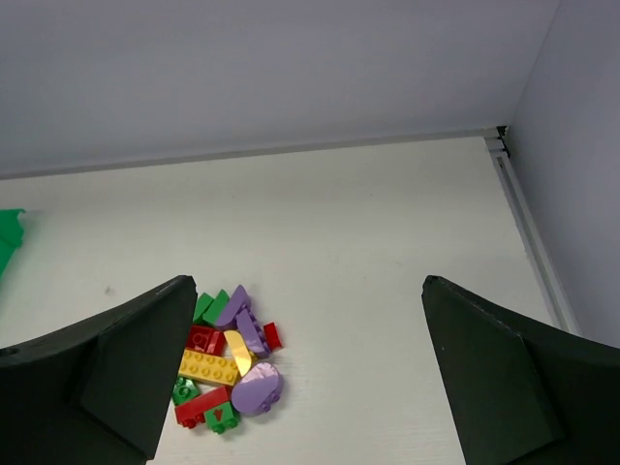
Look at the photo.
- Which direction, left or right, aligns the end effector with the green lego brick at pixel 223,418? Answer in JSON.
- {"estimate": "left"}
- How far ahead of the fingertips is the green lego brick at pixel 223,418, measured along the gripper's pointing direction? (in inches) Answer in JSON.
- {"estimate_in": 1.5}
